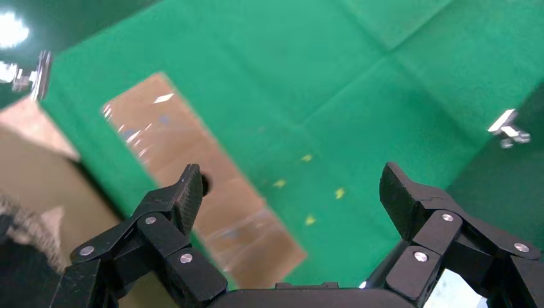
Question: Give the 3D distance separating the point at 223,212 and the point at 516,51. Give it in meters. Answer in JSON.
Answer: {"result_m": 0.752}

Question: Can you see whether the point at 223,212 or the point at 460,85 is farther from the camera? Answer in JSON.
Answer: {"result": "point at 460,85"}

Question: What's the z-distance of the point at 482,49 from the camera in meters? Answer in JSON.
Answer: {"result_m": 0.591}

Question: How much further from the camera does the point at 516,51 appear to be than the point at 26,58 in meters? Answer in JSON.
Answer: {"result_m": 0.203}

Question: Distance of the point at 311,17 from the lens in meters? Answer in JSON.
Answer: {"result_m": 0.516}

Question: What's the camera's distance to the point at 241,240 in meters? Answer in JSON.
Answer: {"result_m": 0.200}

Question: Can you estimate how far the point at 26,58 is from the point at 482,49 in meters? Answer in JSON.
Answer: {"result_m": 0.835}

